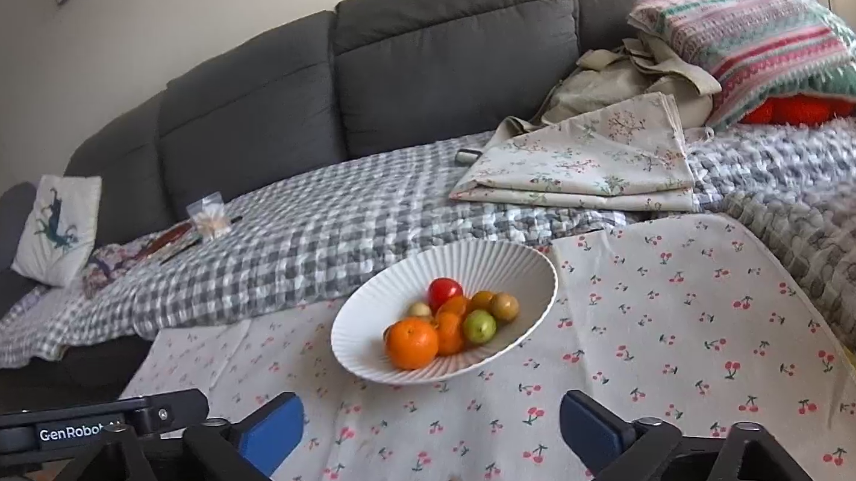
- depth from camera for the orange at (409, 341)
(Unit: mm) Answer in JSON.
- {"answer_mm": 367}
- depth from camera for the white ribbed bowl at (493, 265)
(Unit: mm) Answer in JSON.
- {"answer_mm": 472}
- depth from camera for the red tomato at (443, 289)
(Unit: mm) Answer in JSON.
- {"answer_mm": 447}
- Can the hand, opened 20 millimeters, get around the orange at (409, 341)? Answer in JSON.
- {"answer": false}
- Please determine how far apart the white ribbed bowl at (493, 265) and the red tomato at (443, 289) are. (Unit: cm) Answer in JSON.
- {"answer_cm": 6.4}
